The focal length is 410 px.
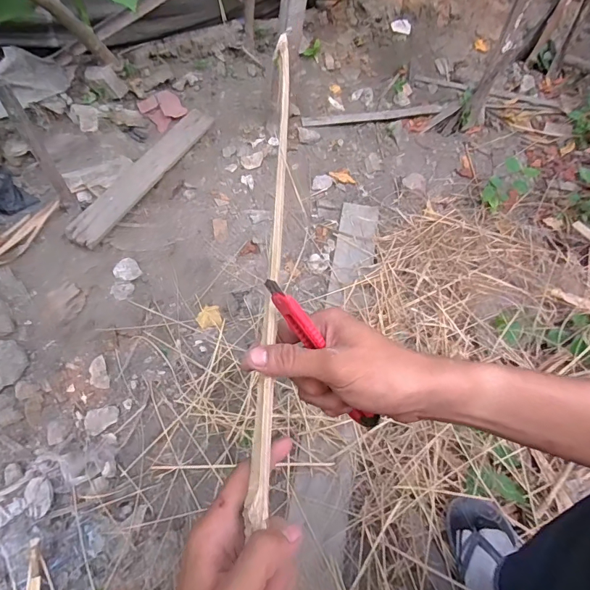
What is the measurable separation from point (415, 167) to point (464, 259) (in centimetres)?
40.4

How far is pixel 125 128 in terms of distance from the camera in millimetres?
1228

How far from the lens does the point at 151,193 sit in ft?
3.796

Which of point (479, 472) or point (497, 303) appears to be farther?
point (497, 303)

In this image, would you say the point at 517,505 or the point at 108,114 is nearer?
the point at 517,505

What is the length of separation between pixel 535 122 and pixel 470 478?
3.989 ft

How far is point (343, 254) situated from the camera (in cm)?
109.7

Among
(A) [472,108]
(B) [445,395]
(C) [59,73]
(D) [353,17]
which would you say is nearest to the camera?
(B) [445,395]

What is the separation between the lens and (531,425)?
0.273 m

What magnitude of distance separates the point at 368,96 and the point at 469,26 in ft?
1.770

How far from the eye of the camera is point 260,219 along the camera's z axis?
3.776 feet

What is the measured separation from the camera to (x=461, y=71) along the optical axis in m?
1.480

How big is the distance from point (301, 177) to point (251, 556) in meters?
1.127

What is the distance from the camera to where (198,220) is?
1.125 metres

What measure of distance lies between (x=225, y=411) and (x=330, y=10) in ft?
4.802

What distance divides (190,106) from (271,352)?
1.239 m

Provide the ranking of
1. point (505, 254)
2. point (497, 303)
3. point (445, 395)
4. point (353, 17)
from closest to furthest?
point (445, 395)
point (497, 303)
point (505, 254)
point (353, 17)

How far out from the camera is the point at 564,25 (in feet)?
4.740

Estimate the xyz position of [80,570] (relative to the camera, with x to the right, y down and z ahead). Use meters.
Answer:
(-0.370, 0.474, 0.702)

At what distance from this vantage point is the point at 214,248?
1081 mm

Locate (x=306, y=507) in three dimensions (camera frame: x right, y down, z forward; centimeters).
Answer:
(2.1, 38.8, 74.4)

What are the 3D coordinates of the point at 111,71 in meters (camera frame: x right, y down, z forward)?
(-0.534, -0.650, 1.184)

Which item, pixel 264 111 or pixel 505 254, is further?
pixel 264 111
